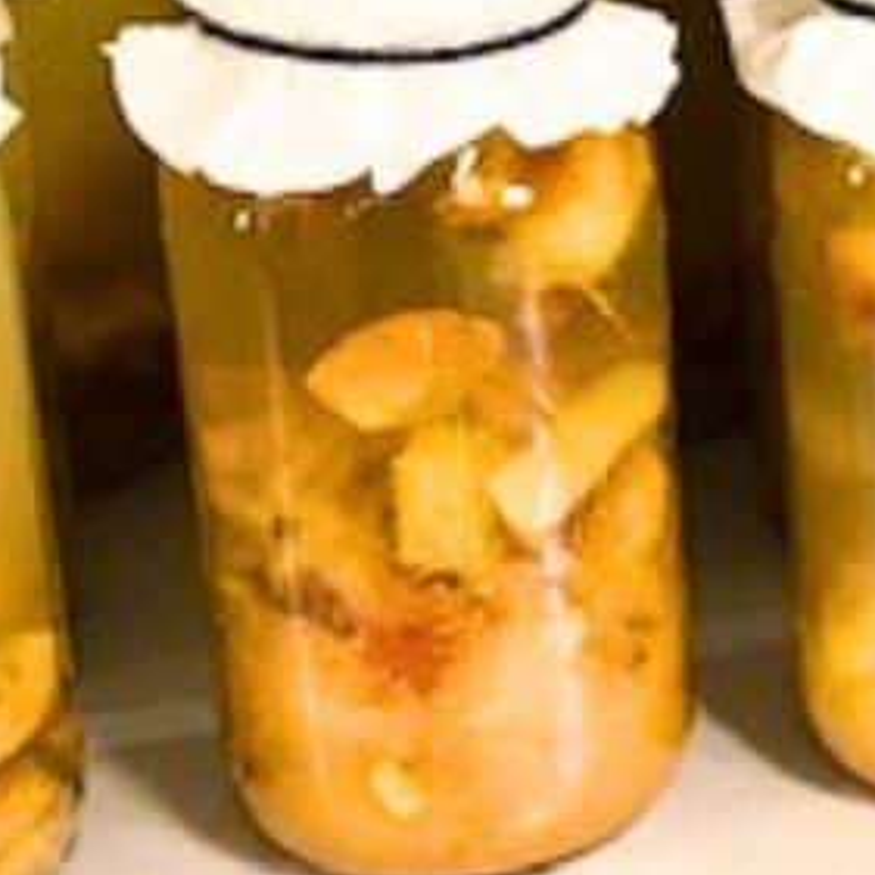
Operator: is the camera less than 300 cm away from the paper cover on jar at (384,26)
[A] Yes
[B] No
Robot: [A]
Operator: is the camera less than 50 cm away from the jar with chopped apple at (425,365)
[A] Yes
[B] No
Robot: [B]
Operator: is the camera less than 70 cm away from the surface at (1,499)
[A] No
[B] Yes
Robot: [A]
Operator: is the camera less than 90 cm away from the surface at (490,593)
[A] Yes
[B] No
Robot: [B]
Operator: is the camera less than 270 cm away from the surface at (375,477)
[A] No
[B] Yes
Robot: [B]
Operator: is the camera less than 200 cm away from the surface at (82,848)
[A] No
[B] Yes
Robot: [B]
